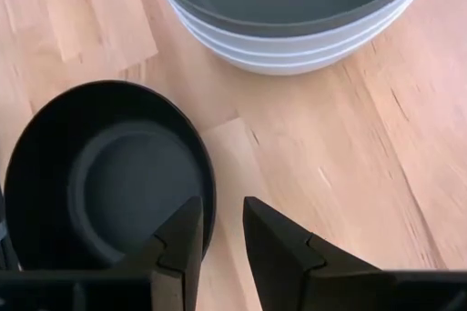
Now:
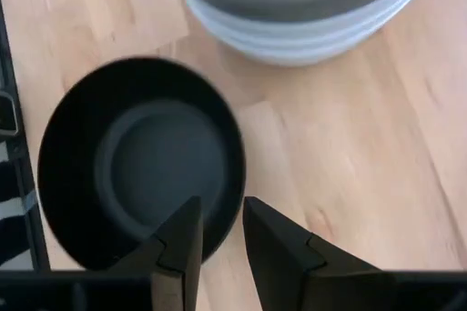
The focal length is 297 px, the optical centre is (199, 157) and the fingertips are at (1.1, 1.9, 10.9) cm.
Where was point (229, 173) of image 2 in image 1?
[203, 190]
